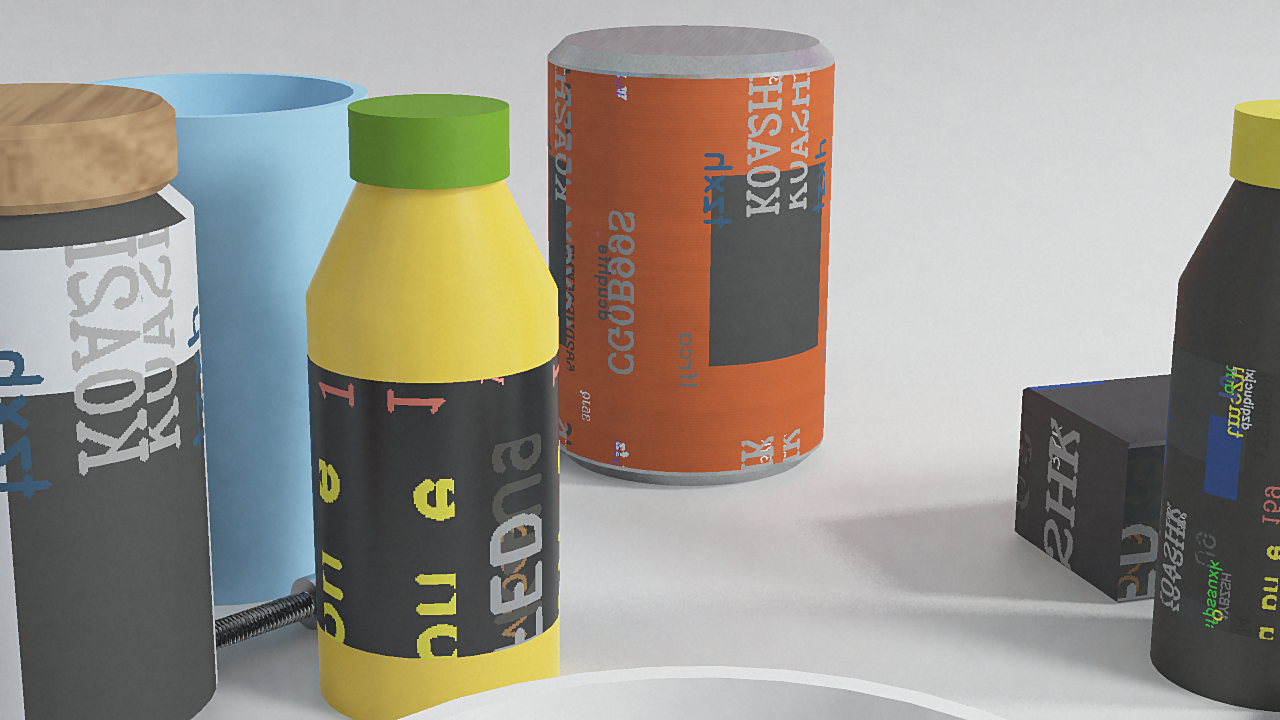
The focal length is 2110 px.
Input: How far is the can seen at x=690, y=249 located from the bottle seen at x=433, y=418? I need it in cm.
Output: Taking depth into account, the can seen at x=690, y=249 and the bottle seen at x=433, y=418 are 15.0 centimetres apart.
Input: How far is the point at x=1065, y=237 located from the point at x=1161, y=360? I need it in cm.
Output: Taking depth into account, the point at x=1065, y=237 and the point at x=1161, y=360 are 18.4 centimetres apart.
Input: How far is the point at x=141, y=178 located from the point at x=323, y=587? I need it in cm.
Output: Taking depth into account, the point at x=141, y=178 and the point at x=323, y=587 are 9.0 centimetres apart.
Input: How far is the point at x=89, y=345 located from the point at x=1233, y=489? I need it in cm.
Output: Taking depth into account, the point at x=89, y=345 and the point at x=1233, y=489 are 21.4 centimetres apart.
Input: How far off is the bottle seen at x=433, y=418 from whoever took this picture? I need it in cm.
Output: The camera's distance to the bottle seen at x=433, y=418 comes out to 38.5 centimetres.
